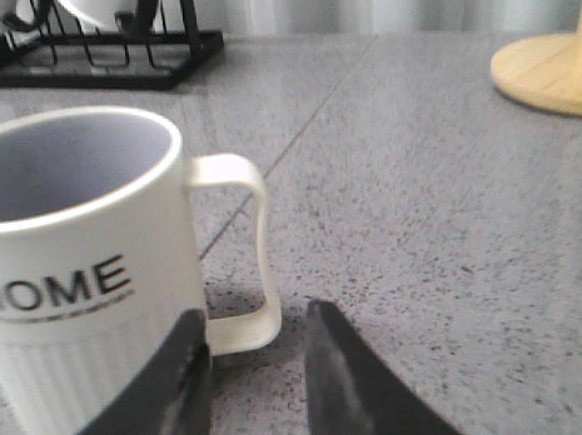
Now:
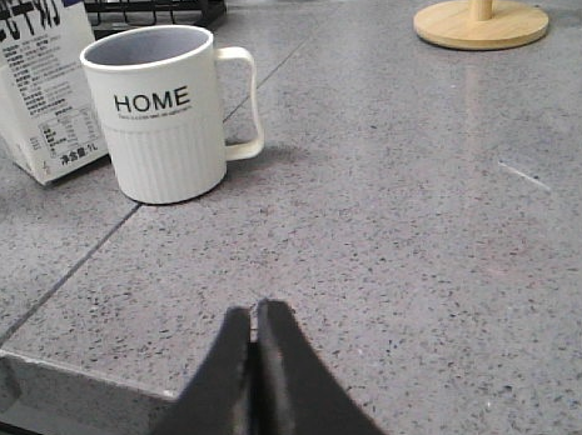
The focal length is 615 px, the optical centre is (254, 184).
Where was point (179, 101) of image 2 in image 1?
[106, 286]
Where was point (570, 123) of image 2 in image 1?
out of view
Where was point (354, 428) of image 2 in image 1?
on the gripper
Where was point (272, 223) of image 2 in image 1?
out of view
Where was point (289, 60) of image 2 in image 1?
[313, 124]
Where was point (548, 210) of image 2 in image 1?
out of view
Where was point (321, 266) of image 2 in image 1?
out of view
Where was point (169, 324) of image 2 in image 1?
out of view
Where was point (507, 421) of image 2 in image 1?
out of view
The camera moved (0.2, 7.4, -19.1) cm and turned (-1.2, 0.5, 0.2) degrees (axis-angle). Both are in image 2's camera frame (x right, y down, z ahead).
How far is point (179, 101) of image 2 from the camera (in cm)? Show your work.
Same point in image 1: (106, 286)
Lens distortion: small
Corrected for the turn = (106, 286) rotated by (1.2, -0.5, -0.2) degrees = (101, 274)
Parallax in y = 274 - 101 = 173 px
Pixels from centre = 274 - 184 = 90 px
Depth = (focal length * move down - pixels from centre * move ahead) / parallax = (615 * 7.4 - 90 * (-19.1)) / 173 = (4551 - (-1719)) / 173 = 6270 / 173 = 36.2 cm
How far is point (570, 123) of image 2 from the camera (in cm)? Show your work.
Same point in image 1: out of view, so can't triangulate
Depth by eye ≈ 43.5 cm
